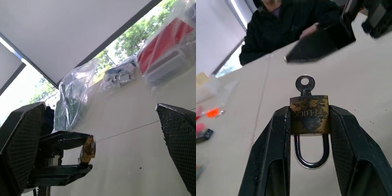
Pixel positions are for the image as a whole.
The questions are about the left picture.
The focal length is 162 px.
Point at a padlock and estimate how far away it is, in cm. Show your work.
Location: (87, 149)
Endpoints: (85, 163), (92, 135)
Size in the image = sqrt((92 - 85)^2 + (163 - 135)^2) = 29 px
True size: about 2.8 cm
Depth = focal length * true size / size in the image = 162 * 2.8 / 29 = 15.6 cm
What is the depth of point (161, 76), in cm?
36.4
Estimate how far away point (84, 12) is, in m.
0.714
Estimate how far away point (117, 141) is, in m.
0.354
